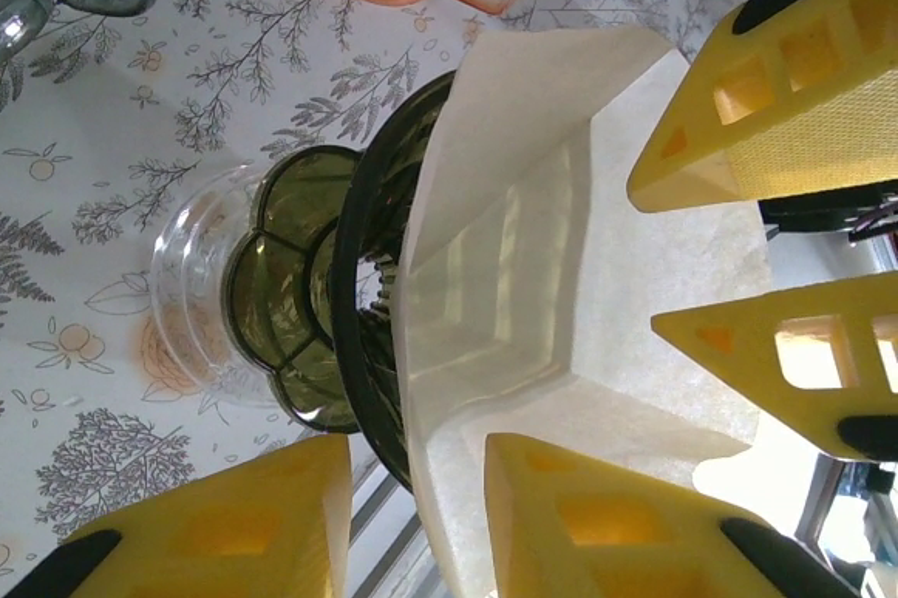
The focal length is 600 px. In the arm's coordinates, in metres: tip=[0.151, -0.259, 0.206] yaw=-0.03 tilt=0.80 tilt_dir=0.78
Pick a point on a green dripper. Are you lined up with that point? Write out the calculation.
Green dripper: pixel (299, 274)
Where the gripper would land if lowered vertically: (354, 437)
Error right in the picture ≈ 0.022 m, ignoring height (the point only appears left of the landing spot because of the viewpoint)
Error up in the picture ≈ 0.034 m
Picture right, in the arm's axes = (cos(yaw), sin(yaw)) = (cos(-0.03), sin(-0.03)) = (1.000, -0.030)
Picture up, in the arm's axes = (-sin(yaw), cos(yaw)) = (0.030, 1.000)
Move = error right × picture right + error up × picture up = 0.022 × (1.000, -0.030) + 0.034 × (0.030, 1.000) = (0.023, 0.033) m
Goal = tip + move = (0.151, -0.259) + (0.023, 0.033) = (0.174, -0.226) m
Distance to move = √(0.023² + 0.033²) = 0.040 m
Lined up (within 0.02 m)? 0.040 ≥ 0.02, so no
